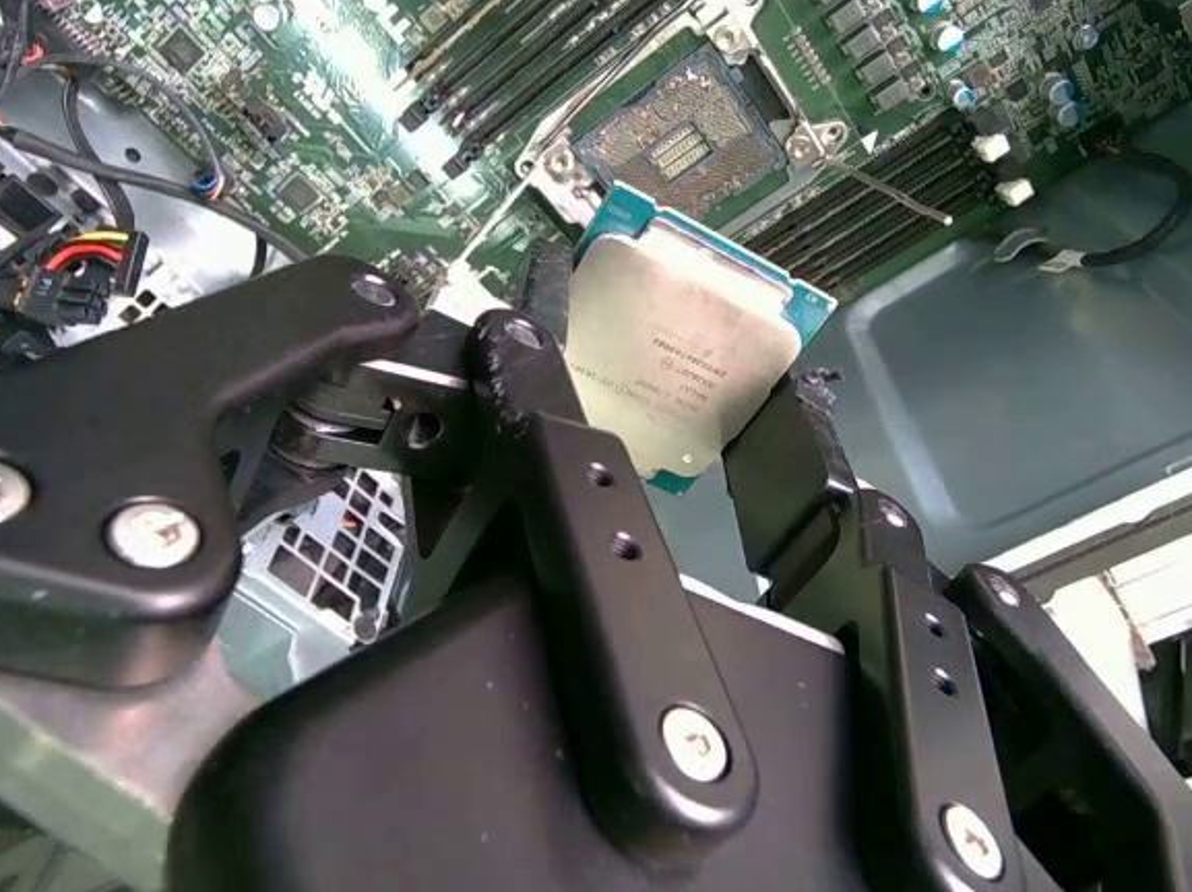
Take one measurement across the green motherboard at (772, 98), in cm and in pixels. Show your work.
Actual size ≈ 34.5 cm
Edge pixels: (189, 98), (1188, 98)
Size in the image = 1188 − 189 = 999 px
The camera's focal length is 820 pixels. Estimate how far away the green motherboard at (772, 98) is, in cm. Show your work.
Depth = focal length × actual size ÷ size in the image = 820 × 34.5 ÷ 999 = 28.3 cm
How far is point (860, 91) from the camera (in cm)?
27.8
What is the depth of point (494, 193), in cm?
30.1
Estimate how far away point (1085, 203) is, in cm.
27.8
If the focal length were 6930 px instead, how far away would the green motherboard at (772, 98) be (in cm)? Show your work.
Depth = focal length × actual size ÷ size in the image = 6930 × 34.5 ÷ 999 = 239.3 cm
